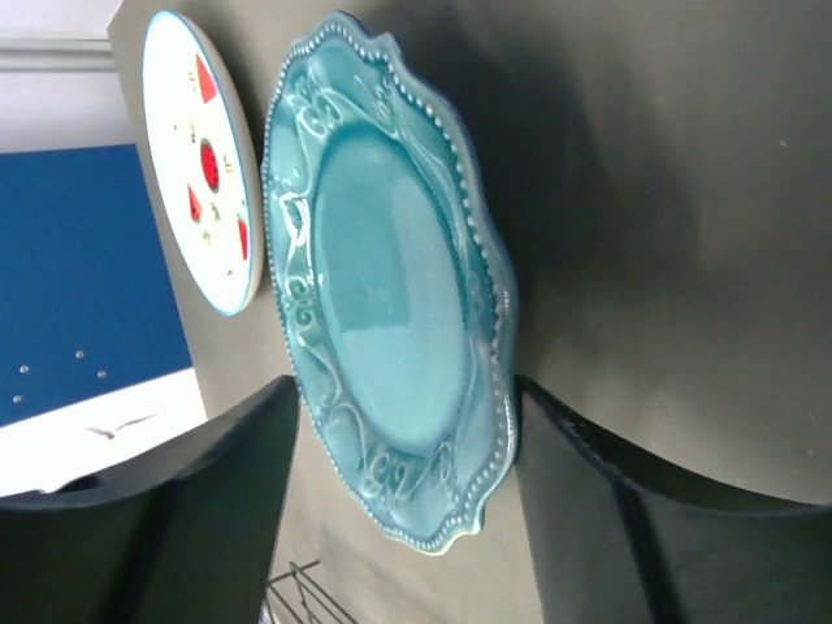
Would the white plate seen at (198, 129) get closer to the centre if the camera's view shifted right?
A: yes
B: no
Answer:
B: no
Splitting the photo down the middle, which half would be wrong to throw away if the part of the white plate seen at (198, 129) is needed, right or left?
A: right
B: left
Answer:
B: left
